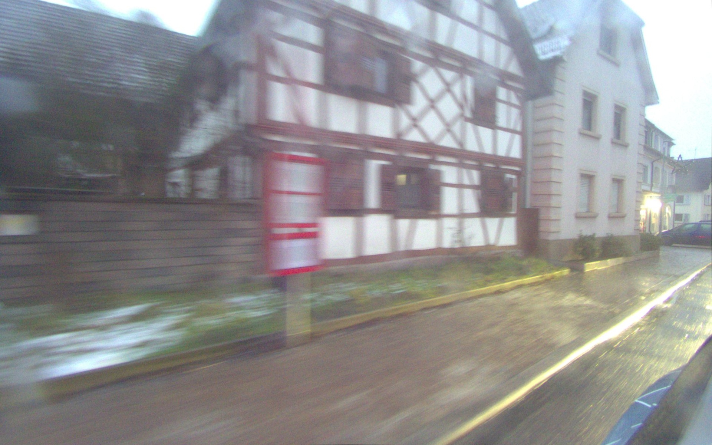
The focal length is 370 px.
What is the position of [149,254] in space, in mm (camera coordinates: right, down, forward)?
(-2930, 505, 5342)

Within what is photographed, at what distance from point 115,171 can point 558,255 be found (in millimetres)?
11586

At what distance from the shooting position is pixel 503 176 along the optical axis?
9.84 m

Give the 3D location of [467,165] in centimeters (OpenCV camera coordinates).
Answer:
(293, -129, 924)

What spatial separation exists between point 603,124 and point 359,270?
11.3 m

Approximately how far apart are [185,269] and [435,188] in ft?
17.8

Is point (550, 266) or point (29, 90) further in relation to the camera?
point (550, 266)

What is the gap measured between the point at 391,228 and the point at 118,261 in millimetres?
4878

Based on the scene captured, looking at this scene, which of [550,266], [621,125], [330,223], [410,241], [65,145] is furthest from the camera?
[621,125]

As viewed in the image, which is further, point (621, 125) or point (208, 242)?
point (621, 125)

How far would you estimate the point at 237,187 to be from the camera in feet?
19.0

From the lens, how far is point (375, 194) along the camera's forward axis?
7.59 metres

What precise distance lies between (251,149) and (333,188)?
1.62 metres

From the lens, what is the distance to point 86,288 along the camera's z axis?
487cm

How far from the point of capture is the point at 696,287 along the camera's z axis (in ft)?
28.8

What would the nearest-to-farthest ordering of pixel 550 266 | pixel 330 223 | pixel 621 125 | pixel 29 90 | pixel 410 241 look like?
pixel 29 90 < pixel 330 223 < pixel 410 241 < pixel 550 266 < pixel 621 125

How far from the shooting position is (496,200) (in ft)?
31.5

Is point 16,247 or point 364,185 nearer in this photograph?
point 16,247

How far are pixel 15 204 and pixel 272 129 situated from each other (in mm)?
3510

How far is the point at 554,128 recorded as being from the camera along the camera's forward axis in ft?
36.4

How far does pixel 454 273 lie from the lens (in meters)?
7.67

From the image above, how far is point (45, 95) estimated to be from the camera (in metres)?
4.35

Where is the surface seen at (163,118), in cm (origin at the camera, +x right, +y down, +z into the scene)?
(-293, -150, 575)
